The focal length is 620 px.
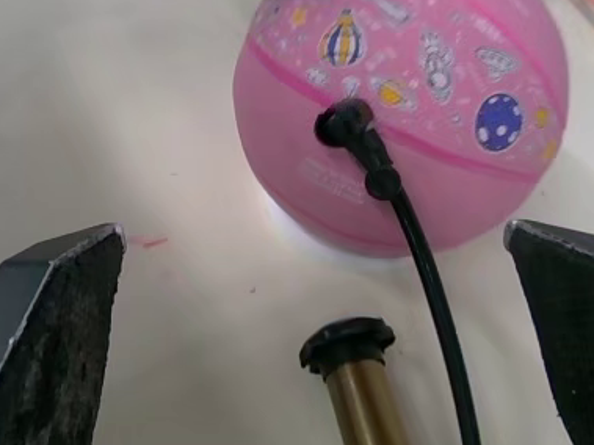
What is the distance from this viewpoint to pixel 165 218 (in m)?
0.36

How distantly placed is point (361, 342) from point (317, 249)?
0.289ft

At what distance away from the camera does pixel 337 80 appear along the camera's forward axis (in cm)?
27.8

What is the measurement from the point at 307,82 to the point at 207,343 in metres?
0.14

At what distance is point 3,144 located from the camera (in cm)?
38.0

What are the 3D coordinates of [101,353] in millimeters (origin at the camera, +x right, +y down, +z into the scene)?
(-28, 19, 87)

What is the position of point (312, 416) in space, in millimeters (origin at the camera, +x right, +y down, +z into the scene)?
(7, 94, 298)

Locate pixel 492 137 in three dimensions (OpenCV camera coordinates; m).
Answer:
(0.088, -0.038, 0.279)

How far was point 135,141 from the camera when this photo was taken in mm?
403

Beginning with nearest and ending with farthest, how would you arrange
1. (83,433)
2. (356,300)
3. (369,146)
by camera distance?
1. (83,433)
2. (369,146)
3. (356,300)

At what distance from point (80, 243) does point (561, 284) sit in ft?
0.22

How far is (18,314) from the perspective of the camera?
0.210ft

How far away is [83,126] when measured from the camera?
1.328 feet

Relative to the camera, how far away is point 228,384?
0.30 metres

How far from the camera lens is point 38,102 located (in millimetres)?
412

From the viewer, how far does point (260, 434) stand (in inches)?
11.29

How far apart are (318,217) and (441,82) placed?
0.303 feet

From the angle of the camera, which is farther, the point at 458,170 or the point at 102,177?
the point at 102,177

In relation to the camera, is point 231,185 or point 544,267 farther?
point 231,185

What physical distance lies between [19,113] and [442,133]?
286 mm

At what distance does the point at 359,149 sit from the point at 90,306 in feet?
0.63

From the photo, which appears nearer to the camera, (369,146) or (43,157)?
(369,146)

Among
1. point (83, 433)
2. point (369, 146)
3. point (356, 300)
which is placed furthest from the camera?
point (356, 300)
